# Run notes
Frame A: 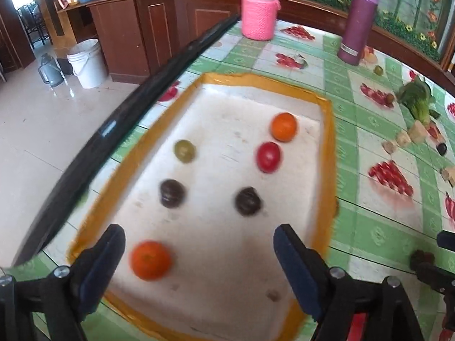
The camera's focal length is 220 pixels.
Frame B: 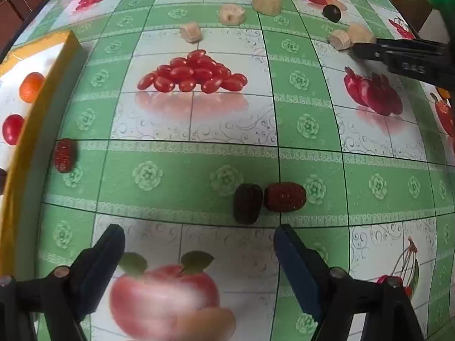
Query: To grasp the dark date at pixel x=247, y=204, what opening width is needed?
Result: roughly 1.9 cm
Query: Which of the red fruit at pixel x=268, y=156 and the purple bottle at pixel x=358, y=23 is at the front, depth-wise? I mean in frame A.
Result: Pretty sure it's the red fruit.
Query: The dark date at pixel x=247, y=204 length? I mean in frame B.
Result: around 2.7 cm
